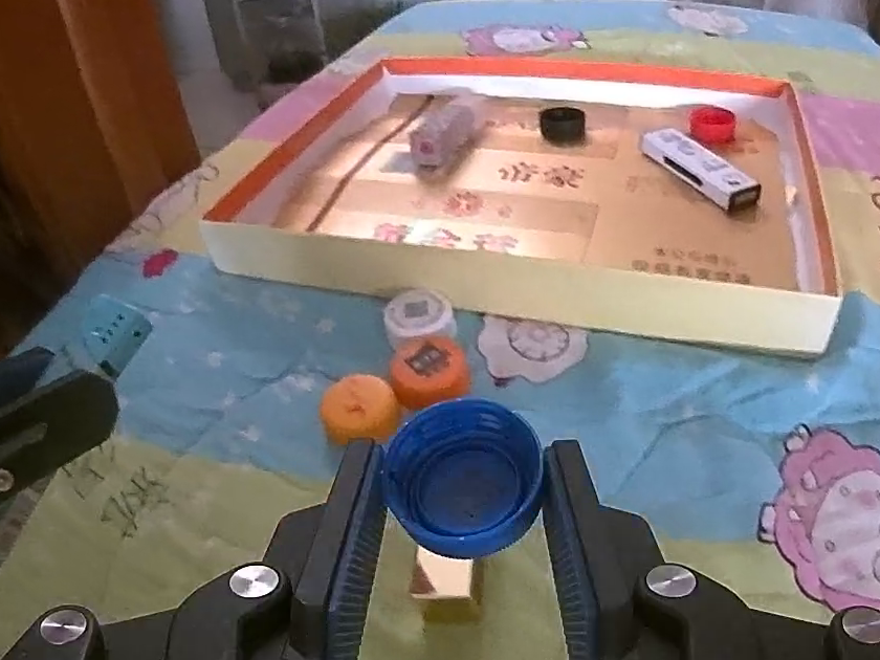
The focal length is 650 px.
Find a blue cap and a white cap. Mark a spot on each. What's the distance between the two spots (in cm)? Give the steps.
Blue cap: at (463, 477), depth ≈ 12.3 cm
White cap: at (419, 314), depth ≈ 27.1 cm
Difference in the image plane ≈ 3.3 cm
Depth difference = 27.1 - 12.3 = 14.8 cm
Straight-line distance = sqrt(difference in the image plane^2 + depth difference^2) = sqrt(3.3^2 + 14.8^2) = 15.2 cm
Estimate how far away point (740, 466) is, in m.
0.205
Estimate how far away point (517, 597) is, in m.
0.180
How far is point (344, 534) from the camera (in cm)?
9.1
